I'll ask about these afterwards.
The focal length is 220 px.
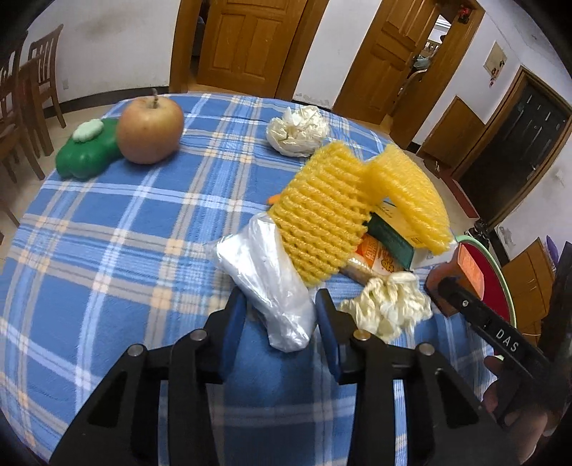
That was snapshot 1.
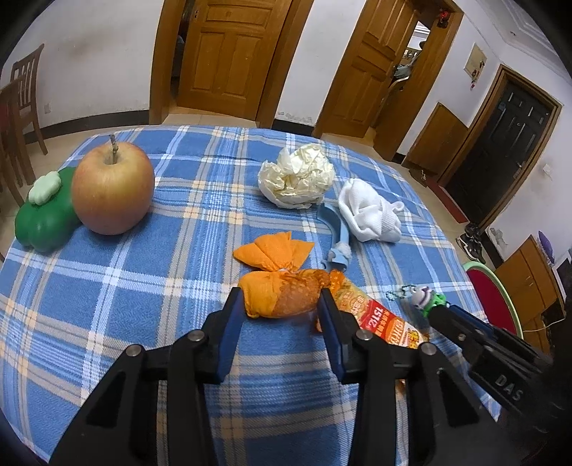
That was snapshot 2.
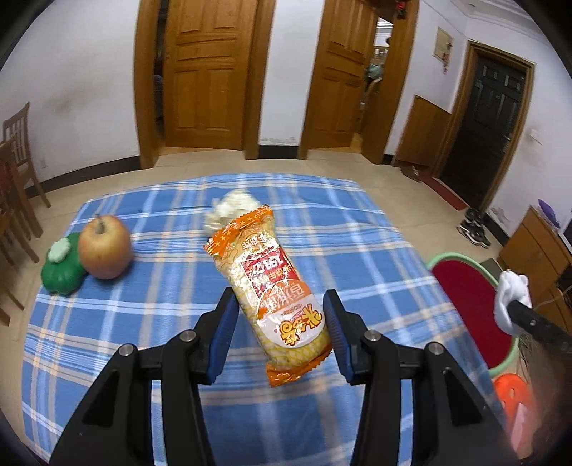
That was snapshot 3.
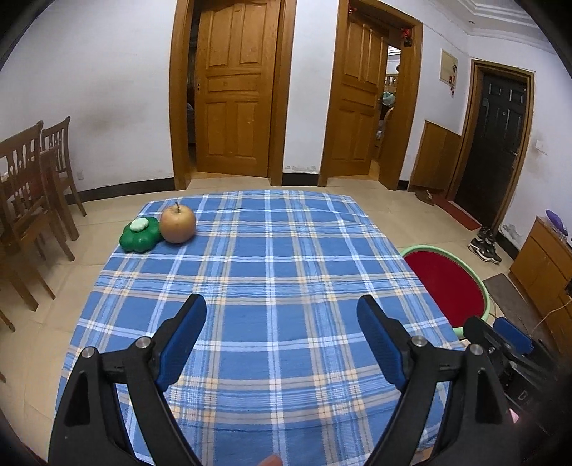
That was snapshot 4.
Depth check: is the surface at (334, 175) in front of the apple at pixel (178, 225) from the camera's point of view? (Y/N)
N.
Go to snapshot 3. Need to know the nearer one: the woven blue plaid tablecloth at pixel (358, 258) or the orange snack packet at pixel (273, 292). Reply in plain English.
The woven blue plaid tablecloth at pixel (358, 258) and the orange snack packet at pixel (273, 292) differ in depth, and the closer of them is the orange snack packet.
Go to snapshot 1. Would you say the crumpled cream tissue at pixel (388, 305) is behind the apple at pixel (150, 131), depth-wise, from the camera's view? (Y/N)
N.
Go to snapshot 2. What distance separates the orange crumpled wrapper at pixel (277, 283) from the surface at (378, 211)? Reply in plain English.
The surface at (378, 211) lies at a distance from the orange crumpled wrapper at pixel (277, 283) of about 4.2 inches.
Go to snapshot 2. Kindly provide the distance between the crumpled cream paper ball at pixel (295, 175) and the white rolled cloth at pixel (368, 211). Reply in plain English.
The 3D distance between the crumpled cream paper ball at pixel (295, 175) and the white rolled cloth at pixel (368, 211) comes to 2.7 inches.
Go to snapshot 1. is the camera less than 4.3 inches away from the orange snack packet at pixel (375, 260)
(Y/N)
N.
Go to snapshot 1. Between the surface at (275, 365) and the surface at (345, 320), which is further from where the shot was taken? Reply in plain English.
Between the surface at (345, 320) and the surface at (275, 365), the one lying at greater depth is the surface at (275, 365).
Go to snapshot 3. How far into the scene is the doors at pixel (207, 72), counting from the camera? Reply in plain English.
Along the camera's viewing axis, the doors at pixel (207, 72) are 53.7 inches out.
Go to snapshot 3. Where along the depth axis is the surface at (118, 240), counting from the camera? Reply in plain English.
The camera sees the surface at (118, 240) at a depth of 6.9 inches.
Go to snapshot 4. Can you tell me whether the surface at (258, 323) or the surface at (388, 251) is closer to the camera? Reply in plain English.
In the comparison between the surface at (258, 323) and the surface at (388, 251), the closer to the camera is the surface at (258, 323).
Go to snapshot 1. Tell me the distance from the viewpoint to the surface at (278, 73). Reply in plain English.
The scene depth at the surface at (278, 73) is 57.7 inches.
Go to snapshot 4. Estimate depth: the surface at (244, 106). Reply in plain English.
The scene depth at the surface at (244, 106) is 69.2 inches.
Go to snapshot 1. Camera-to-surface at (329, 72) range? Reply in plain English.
The distance from the camera to the surface at (329, 72) comes out to 51.6 inches.
